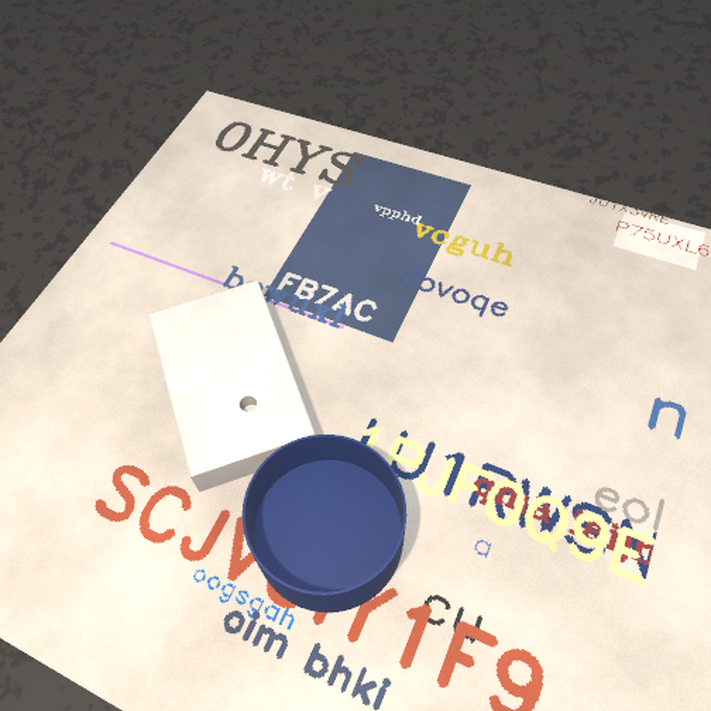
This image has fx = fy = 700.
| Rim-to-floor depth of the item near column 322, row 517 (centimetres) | 2.6 |
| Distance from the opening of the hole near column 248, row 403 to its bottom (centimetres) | 0.9 |
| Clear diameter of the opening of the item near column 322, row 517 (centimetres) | 6.4 |
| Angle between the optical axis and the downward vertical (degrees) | 31 |
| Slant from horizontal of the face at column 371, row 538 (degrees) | 0 |
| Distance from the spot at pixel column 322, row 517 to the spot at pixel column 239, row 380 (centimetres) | 7.5 |
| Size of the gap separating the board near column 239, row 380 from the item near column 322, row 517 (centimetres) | 0.6 |
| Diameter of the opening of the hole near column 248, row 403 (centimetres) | 0.8 |
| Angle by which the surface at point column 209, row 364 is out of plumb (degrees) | 90 |
